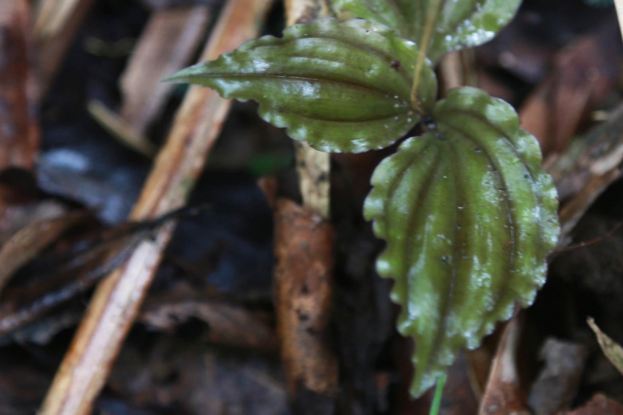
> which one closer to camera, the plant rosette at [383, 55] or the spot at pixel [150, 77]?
plant rosette at [383, 55]
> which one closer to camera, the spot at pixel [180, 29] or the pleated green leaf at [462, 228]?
pleated green leaf at [462, 228]
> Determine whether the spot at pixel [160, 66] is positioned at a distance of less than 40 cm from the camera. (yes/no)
yes
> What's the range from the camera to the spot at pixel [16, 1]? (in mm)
247
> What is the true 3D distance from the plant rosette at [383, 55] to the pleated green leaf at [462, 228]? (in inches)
1.4
